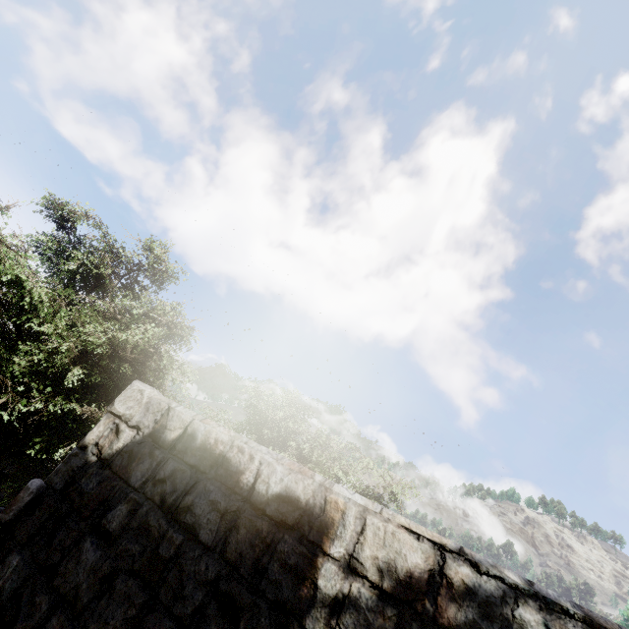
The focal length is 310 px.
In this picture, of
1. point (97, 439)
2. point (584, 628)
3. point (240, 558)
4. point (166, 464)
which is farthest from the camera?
point (97, 439)

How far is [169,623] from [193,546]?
0.45 m

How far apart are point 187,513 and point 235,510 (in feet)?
1.47

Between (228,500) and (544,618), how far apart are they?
230cm

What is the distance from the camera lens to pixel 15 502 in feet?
10.2

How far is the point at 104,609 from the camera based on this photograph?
2.40 meters

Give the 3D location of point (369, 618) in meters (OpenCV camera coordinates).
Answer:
(0.35, 1.98, 2.04)

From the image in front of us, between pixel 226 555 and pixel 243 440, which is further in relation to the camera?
pixel 243 440

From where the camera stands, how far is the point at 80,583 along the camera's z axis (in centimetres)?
256

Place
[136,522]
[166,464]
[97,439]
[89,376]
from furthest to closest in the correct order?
1. [89,376]
2. [97,439]
3. [166,464]
4. [136,522]

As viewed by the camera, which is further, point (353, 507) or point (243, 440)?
point (243, 440)

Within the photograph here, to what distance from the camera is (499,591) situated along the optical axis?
2.00 m

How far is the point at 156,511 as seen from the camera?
2.81 m

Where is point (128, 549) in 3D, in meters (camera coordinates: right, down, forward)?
(-1.57, 1.98, 2.65)

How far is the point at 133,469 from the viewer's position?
3.15m

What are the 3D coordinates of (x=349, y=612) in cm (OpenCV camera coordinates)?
(23, 198, 208)

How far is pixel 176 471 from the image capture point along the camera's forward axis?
9.95ft

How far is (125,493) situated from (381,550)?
240cm

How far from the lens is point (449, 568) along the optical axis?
2121 mm

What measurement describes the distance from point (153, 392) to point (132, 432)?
49cm

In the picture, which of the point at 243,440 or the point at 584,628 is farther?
the point at 243,440

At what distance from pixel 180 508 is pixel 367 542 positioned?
5.39 ft

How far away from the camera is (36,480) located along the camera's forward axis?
3.24 meters
